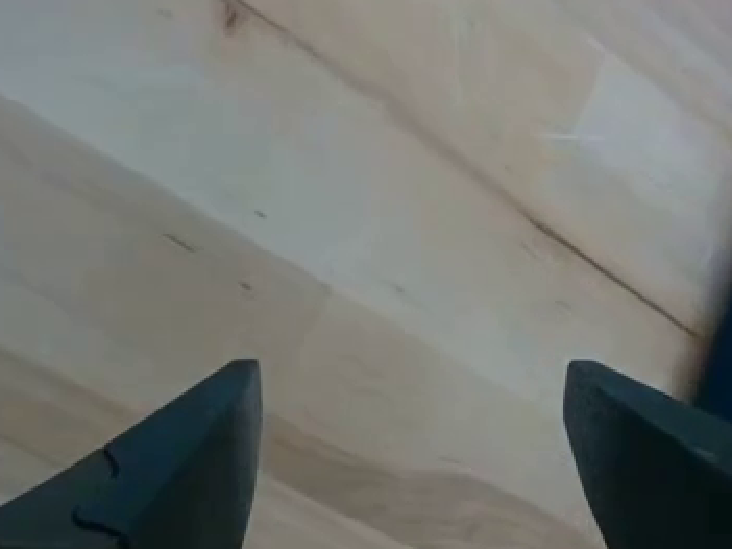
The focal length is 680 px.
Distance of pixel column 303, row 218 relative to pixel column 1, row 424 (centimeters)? 7.5 cm
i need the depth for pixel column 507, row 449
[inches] 6.5 in
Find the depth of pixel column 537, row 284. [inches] 6.6 in
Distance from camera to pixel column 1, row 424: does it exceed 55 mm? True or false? true
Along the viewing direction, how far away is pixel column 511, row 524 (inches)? 6.5 in
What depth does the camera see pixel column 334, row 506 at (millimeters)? 154 mm
